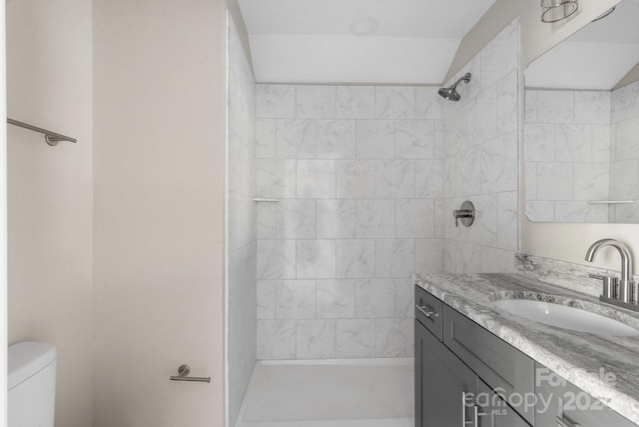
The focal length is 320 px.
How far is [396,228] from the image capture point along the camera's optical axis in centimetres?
257

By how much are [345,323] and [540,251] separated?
1529 mm

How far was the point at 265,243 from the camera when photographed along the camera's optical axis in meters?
2.53

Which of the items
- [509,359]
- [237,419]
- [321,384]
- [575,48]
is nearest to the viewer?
[509,359]

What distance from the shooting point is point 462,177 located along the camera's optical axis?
2.22 meters

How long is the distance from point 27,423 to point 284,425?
1245 millimetres

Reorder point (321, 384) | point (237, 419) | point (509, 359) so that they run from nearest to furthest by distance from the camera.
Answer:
point (509, 359) < point (237, 419) < point (321, 384)

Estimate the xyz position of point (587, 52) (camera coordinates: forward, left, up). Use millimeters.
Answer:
(1257, -1057, 634)

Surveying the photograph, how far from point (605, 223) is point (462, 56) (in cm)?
156

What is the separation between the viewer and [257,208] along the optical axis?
250cm

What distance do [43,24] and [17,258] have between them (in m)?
0.90

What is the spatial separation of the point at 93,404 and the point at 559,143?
2.45 meters

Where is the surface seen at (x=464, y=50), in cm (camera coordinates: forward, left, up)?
(222, -101, 113)

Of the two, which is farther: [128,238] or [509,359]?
[128,238]

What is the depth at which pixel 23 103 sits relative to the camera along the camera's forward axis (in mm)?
1158

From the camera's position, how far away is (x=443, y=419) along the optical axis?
1223 mm

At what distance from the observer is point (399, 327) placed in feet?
8.47

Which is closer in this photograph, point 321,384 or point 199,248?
point 199,248

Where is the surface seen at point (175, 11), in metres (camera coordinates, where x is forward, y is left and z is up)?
(1.50, 0.68, 0.95)

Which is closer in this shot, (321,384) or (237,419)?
(237,419)

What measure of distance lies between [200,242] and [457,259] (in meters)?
1.77

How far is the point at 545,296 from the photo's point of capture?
3.88 feet

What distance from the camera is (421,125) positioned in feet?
8.41
